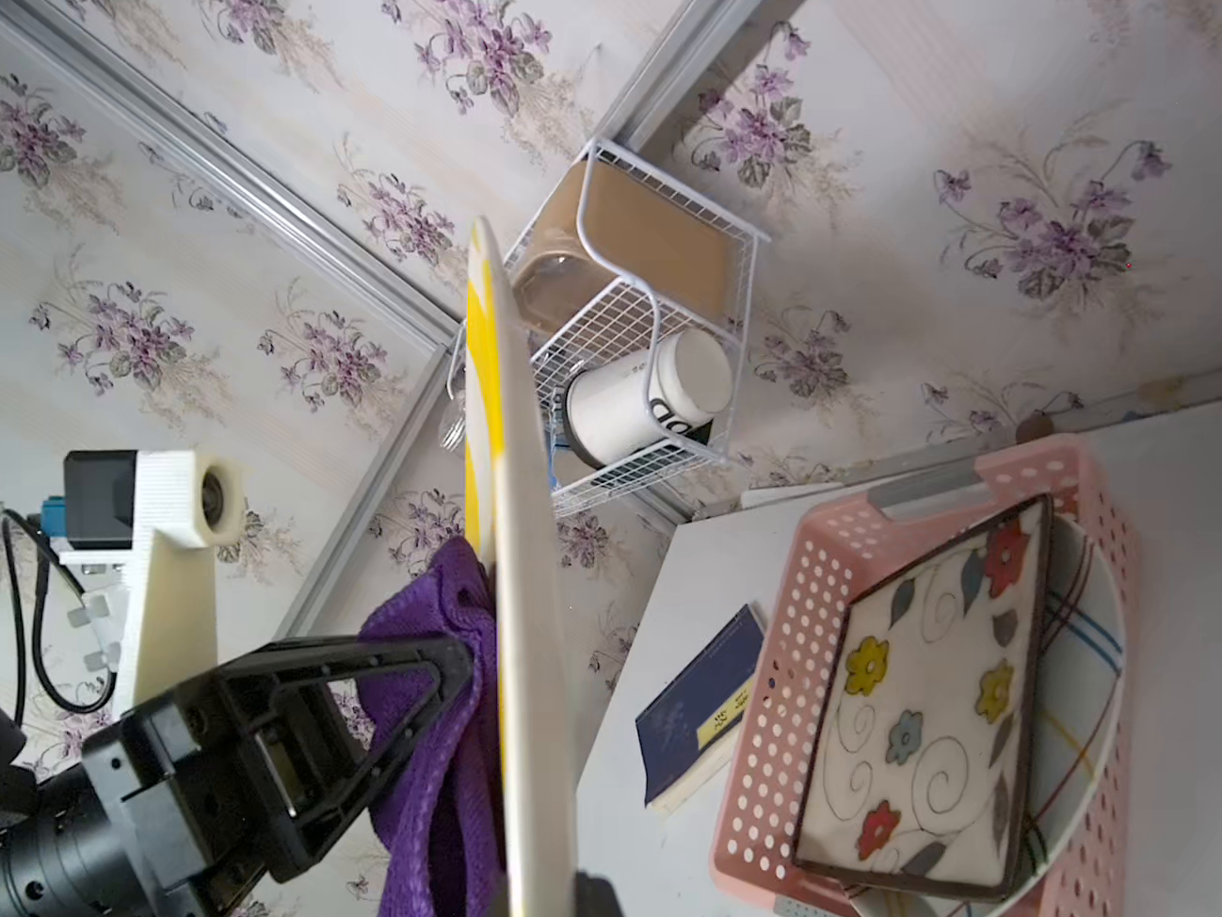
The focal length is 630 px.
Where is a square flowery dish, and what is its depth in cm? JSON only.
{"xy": [922, 712], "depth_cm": 40.1}
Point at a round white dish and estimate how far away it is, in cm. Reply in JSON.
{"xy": [1085, 667], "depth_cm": 30.2}
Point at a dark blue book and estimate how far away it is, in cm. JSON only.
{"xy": [699, 712], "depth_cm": 64.3}
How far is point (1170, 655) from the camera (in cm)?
35.8
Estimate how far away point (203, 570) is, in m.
0.226
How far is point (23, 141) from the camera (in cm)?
63.8
